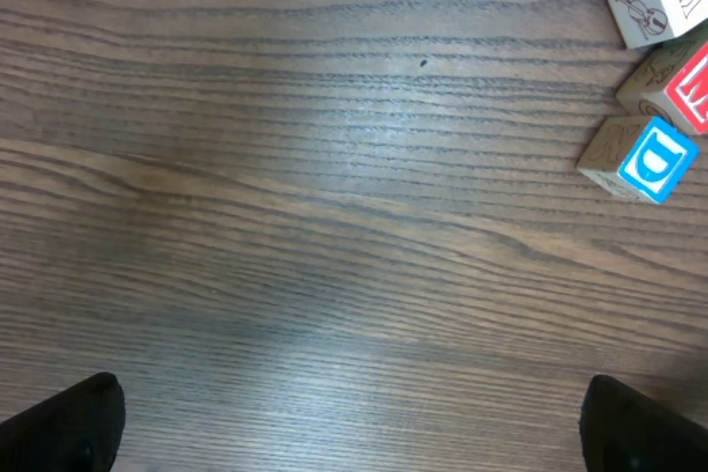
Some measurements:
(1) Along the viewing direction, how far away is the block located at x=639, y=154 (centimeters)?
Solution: 19.2 cm from the camera.
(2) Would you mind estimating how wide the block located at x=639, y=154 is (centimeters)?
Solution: That'd be about 4.2 cm.
